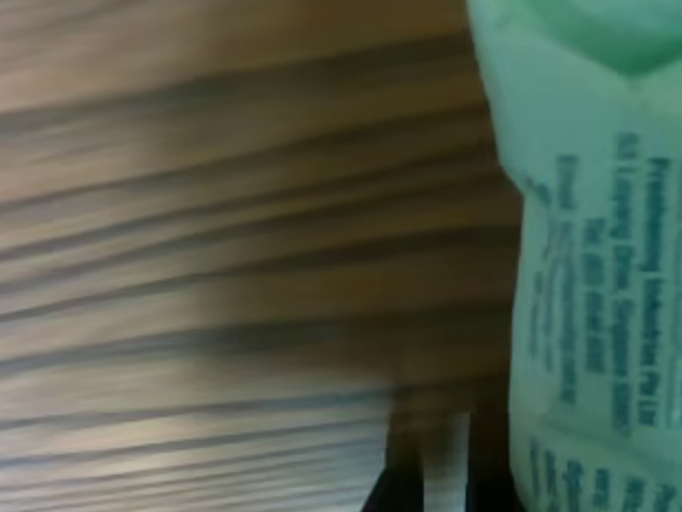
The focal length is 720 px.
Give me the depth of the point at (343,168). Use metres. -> 0.08
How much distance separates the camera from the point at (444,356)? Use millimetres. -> 89
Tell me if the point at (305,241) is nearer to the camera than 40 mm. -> No.
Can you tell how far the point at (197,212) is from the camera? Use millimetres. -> 90
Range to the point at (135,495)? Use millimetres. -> 109
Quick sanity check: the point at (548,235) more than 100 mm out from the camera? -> No.
